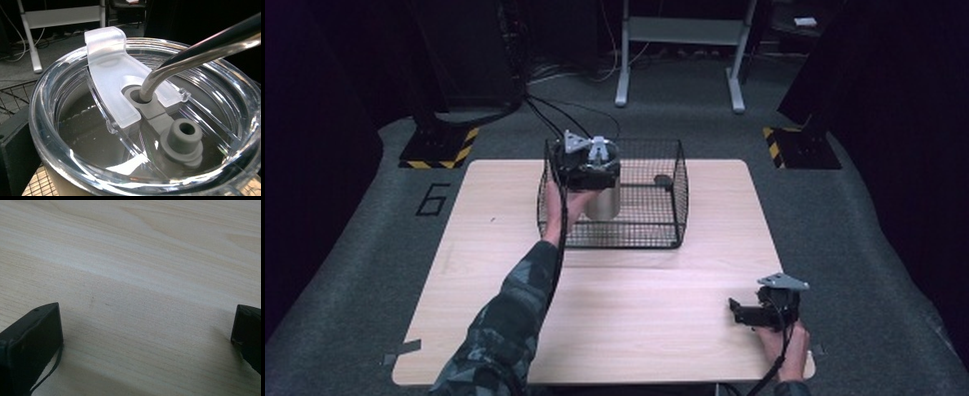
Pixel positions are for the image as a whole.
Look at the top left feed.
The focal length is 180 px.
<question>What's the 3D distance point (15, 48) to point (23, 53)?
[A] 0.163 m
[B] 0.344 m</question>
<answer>A</answer>
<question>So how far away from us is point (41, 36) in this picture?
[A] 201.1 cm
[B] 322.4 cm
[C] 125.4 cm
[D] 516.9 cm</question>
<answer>A</answer>
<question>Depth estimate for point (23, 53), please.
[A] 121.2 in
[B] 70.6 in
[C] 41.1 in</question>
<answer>B</answer>
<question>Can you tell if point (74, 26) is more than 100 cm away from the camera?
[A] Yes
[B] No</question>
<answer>A</answer>
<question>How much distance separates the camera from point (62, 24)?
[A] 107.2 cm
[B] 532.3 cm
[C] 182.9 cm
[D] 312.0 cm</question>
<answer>C</answer>
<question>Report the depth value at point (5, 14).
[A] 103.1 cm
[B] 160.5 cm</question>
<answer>B</answer>
